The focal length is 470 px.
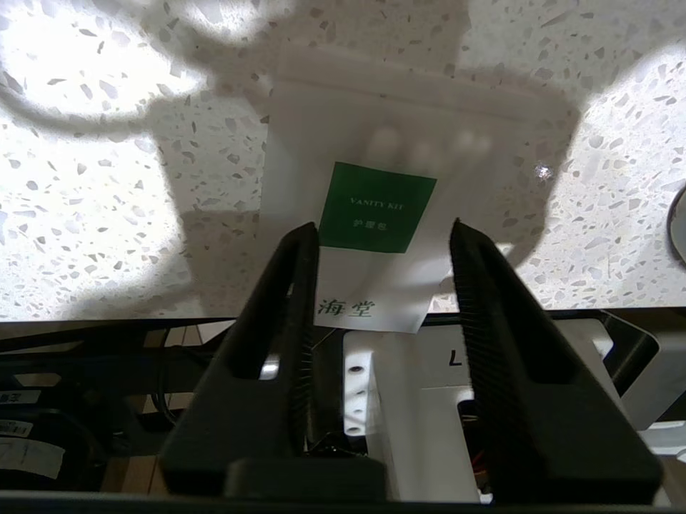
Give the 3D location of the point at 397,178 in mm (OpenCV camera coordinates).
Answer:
(16, -23, 136)

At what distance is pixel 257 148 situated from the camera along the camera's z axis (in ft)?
0.42

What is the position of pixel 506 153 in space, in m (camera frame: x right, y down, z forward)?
(0.046, -0.029, 0.132)

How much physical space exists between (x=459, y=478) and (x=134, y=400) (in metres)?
0.24

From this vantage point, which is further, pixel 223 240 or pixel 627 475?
pixel 223 240

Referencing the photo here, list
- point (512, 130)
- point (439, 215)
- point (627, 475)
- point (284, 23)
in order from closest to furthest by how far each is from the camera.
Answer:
point (627, 475)
point (284, 23)
point (512, 130)
point (439, 215)

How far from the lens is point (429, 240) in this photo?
15.7cm

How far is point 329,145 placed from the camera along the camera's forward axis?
12.7 centimetres

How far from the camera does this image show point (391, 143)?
12.8cm

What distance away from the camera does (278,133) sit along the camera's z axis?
0.12 metres

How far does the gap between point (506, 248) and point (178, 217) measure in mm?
107

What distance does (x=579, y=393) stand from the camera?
0.08 m

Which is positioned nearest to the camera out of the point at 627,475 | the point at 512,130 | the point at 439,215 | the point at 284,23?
the point at 627,475

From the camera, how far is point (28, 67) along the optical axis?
4.30 inches

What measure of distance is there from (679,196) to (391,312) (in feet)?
0.34

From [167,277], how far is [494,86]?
0.12m

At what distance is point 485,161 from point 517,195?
0.02m

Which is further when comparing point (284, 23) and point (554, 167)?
point (554, 167)

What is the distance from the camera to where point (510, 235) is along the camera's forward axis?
15.4 centimetres

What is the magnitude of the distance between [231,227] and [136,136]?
0.124 ft

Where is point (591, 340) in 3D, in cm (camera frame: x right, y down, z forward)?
(17.5, 5.9, 32.6)

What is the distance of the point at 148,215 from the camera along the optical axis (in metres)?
0.14

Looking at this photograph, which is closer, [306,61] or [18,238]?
[306,61]
